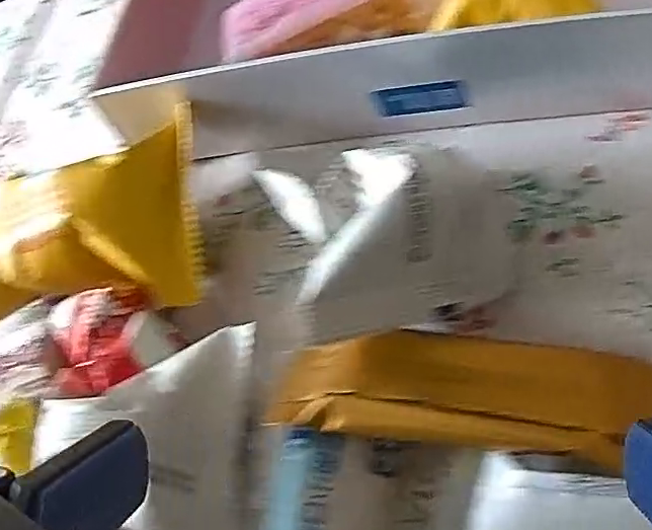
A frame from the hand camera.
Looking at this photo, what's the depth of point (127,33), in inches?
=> Roughly 11.7 in from the viewpoint.
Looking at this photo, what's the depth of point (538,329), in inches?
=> Roughly 8.5 in from the viewpoint.
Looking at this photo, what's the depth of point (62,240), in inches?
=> Roughly 10.0 in from the viewpoint.
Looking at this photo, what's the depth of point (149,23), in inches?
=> Roughly 12.2 in from the viewpoint.
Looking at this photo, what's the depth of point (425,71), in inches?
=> Roughly 9.4 in from the viewpoint.
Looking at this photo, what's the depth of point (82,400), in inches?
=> Roughly 7.7 in from the viewpoint.
